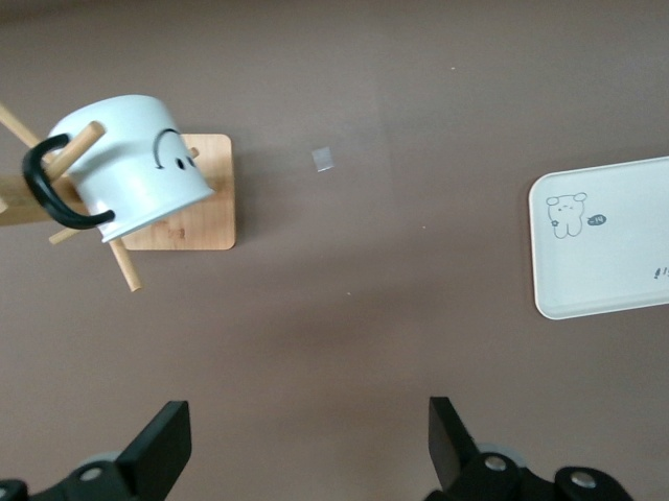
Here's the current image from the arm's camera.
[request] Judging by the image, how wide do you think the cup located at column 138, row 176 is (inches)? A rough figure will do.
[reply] It measures about 4 inches.
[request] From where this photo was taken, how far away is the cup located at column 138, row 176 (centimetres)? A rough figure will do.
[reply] That's 28 centimetres.
